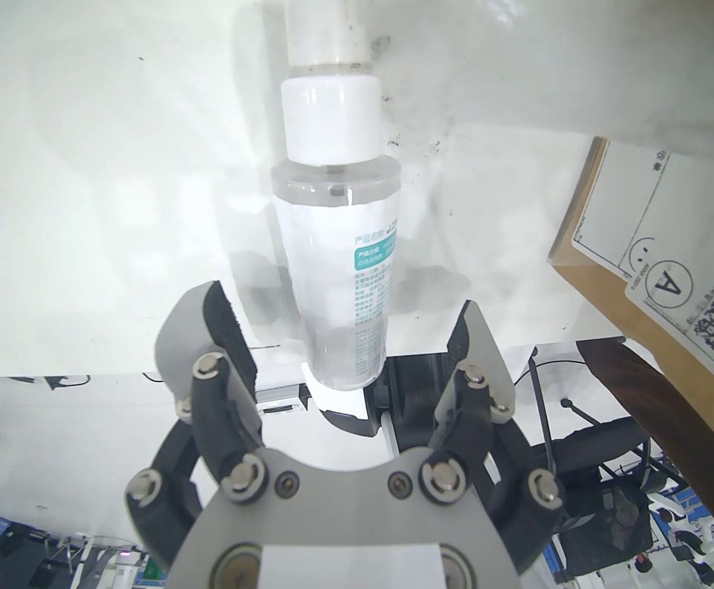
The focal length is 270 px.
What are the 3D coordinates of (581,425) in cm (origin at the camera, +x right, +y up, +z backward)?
(154.9, -85.2, -166.0)

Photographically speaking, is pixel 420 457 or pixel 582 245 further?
pixel 582 245

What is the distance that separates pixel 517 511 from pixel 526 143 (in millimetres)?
117

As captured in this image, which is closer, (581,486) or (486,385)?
(486,385)

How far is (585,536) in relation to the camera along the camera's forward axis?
0.94 meters

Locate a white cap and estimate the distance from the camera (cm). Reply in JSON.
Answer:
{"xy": [332, 120], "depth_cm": 6.4}

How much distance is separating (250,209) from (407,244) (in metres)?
0.07

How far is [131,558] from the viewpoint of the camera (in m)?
2.38

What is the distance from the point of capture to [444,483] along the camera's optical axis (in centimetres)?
5.7

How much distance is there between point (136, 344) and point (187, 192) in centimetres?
10.5

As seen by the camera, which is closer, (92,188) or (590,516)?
(92,188)

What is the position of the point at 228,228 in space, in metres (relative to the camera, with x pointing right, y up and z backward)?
(-0.050, 0.029, -0.110)

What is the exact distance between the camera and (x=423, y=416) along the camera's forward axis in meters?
0.71

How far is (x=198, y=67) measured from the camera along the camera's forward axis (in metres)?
0.08

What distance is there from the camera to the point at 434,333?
16.1 cm

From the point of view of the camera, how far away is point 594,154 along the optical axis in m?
0.10

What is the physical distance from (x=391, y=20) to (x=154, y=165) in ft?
0.30

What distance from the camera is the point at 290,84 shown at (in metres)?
0.06
